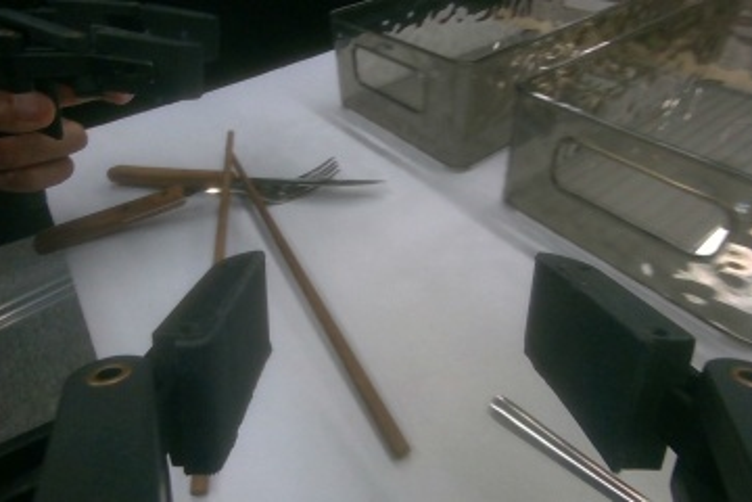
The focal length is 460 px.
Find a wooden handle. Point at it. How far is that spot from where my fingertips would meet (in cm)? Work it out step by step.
Where the fingertips would meet: pixel (392, 277), depth ≈ 11.2 cm
Wooden handle: pixel (107, 222), depth ≈ 29.0 cm
Ahead = object depth - fingertip depth = 29.0 - 11.2 = 17.8 cm
Right of the fingertips ≈ -16.8 cm
Down from the fingertips ≈ -2.5 cm
Total distance = sqrt(ahead^2 + right^2 + down^2) = sqrt(17.8^2 + (-16.8)^2 + (-2.5)^2) = 24.6 cm
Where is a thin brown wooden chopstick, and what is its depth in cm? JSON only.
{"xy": [389, 429], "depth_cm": 18.6}
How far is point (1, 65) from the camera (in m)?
0.176
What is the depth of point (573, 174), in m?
0.236
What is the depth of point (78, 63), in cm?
18.2
